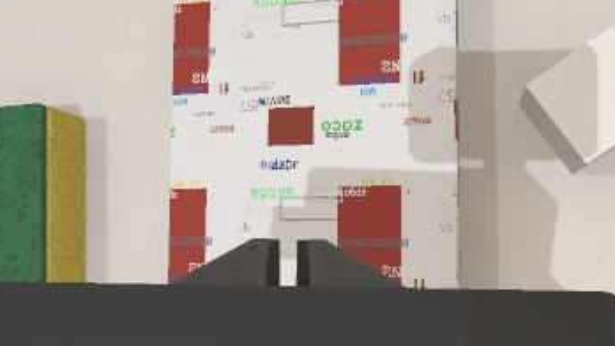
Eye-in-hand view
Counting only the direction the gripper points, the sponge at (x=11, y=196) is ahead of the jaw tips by 17 cm.
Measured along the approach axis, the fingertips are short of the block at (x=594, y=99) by 12 cm.
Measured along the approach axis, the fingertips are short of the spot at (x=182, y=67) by 18 cm.
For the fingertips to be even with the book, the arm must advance 16 cm.
